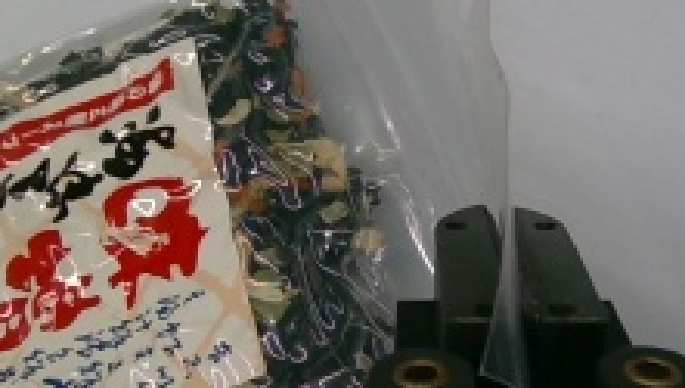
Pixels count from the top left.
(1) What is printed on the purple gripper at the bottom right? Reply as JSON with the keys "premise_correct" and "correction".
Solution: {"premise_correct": false, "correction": "The gripper at the bottom right is black, not purple, and no printing can be seen on it."}
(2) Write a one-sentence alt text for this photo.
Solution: A black gripper holds the edge of a clear plastic bag of dark dried food mixed with pale and orange pieces.
(3) Let me check the distance from the point at (249, 231) to the red-and-white label at pixel (63, 308). Give it in cm. Write numbers in words.
Solution: four centimetres
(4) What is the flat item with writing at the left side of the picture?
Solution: A paper package label
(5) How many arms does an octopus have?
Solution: An octopus has eight arms.
